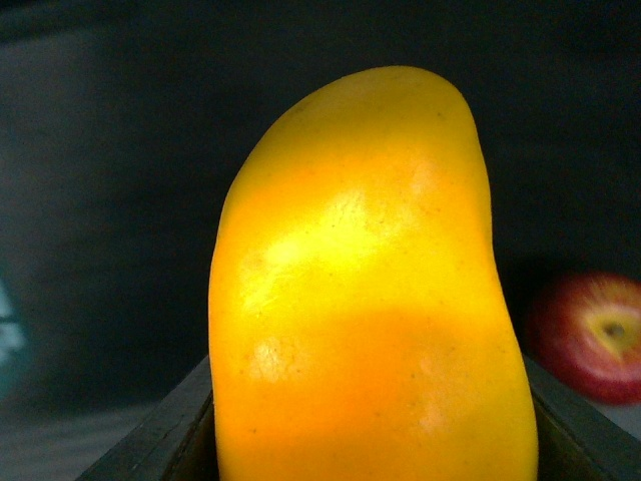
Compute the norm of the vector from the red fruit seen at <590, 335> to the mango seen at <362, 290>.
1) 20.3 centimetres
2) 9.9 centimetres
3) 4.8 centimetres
1) 20.3 centimetres
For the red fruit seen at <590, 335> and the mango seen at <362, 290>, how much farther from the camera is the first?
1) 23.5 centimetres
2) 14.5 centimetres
2) 14.5 centimetres
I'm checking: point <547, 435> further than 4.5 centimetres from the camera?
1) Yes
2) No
1) Yes
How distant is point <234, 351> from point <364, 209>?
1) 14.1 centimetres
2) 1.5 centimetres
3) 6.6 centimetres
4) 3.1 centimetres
4) 3.1 centimetres
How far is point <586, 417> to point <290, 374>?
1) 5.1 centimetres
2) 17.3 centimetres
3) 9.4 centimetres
1) 5.1 centimetres
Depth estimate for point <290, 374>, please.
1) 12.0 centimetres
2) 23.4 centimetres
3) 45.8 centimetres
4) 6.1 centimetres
4) 6.1 centimetres
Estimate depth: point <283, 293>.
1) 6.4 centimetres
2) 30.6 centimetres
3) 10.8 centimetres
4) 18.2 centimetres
1) 6.4 centimetres
